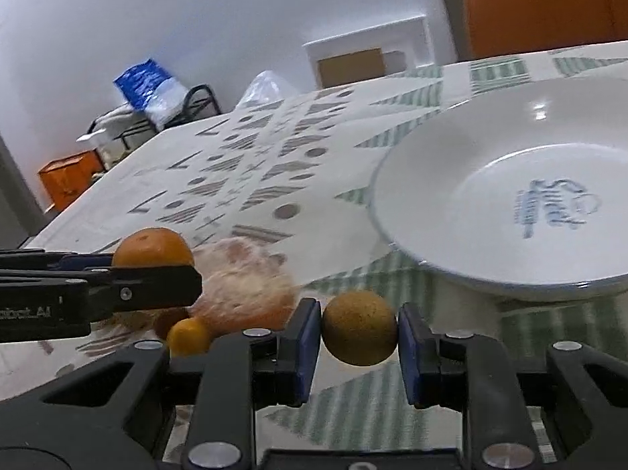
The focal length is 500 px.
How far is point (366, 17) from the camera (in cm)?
171.9
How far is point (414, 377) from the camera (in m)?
0.094
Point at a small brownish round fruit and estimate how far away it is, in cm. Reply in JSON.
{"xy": [360, 327], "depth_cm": 12.3}
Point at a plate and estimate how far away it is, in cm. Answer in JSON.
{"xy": [555, 185], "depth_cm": 28.5}
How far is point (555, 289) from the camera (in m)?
0.175
